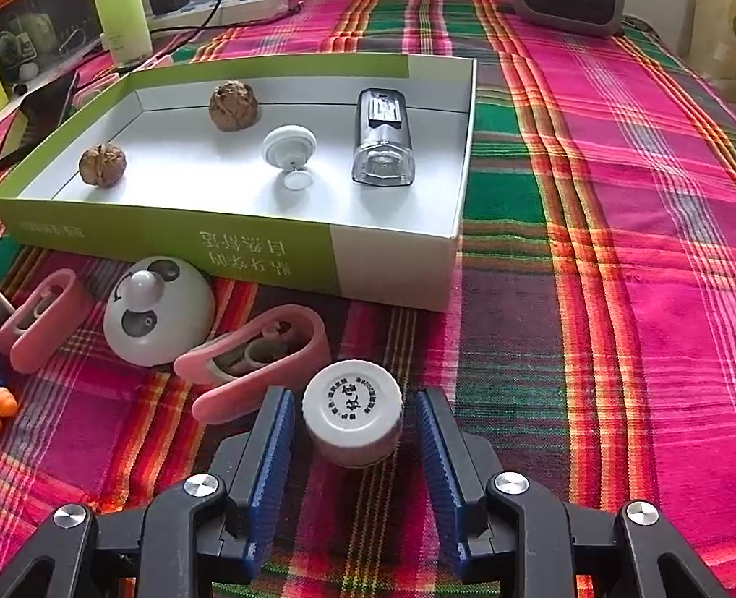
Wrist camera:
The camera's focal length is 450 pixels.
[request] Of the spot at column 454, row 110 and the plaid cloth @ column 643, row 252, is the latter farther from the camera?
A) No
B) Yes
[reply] A
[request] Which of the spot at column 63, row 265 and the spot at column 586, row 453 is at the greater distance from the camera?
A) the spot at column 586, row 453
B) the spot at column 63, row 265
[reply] B
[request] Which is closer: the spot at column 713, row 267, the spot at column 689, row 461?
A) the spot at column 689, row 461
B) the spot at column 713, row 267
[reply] A
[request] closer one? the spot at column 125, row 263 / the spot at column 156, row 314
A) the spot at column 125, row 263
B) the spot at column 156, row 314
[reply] B
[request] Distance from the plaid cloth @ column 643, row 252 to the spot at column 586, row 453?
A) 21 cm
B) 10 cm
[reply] B
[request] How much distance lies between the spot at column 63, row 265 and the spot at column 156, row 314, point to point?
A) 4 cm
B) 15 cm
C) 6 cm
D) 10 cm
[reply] D
